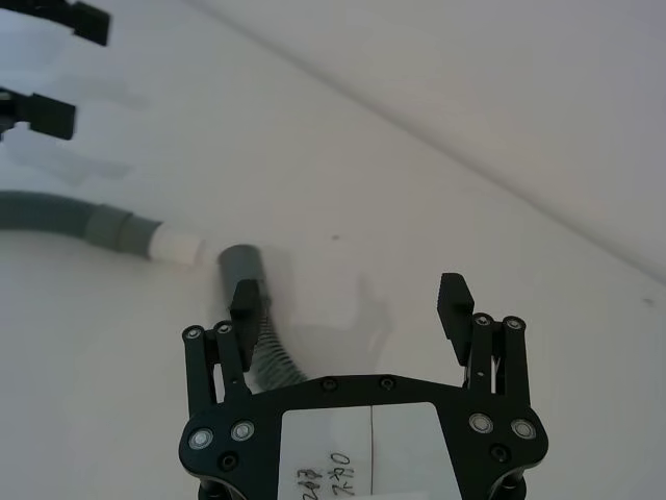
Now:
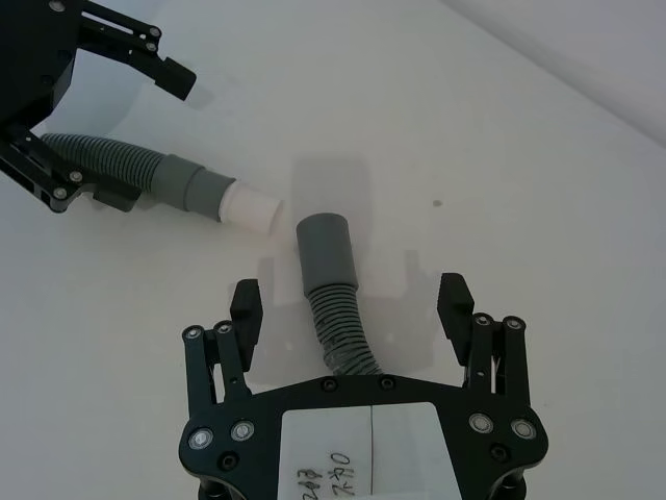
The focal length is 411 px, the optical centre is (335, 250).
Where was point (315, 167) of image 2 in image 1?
[230, 215]
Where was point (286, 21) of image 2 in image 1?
[201, 104]
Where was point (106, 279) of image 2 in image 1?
[37, 315]
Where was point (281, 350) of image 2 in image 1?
hidden
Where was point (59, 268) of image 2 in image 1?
out of view
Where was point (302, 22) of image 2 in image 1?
[214, 105]
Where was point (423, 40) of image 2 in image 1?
[312, 120]
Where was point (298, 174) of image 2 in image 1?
[215, 221]
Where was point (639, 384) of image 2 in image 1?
hidden
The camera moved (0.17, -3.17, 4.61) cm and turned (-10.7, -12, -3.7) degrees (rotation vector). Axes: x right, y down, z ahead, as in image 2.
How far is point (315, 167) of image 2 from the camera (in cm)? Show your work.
Same point in image 1: (230, 215)
Lens distortion: small
Without the rotation = (230, 215) rotated by (10.7, 12, 3.7) degrees = (321, 134)
Disparity in y = 134 − 167 = -33 px
Pixels from centre = 134 − 250 = -116 px
Depth = (focal length × move down − pixels from centre × move ahead) / disparity = (411 × (-3.17) − (-116) × 4.61) / (-33) = (-1302.87 − (-534.76)) / (-33) = -768.11 / (-33) = 23.3 cm
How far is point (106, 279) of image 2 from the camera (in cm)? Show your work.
Same point in image 1: (37, 315)
Lens distortion: small
Without the rotation = (37, 315) rotated by (10.7, 12, 3.7) degrees = (153, 220)
Disparity in y = 220 − 279 = -59 px
Pixels from centre = 220 − 250 = -30 px
Depth = (focal length × move down − pixels from centre × move ahead) / disparity = (411 × (-3.17) − (-30) × 4.61) / (-59) = (-1302.87 − (-138.3)) / (-59) = -1164.57 / (-59) = 19.7 cm
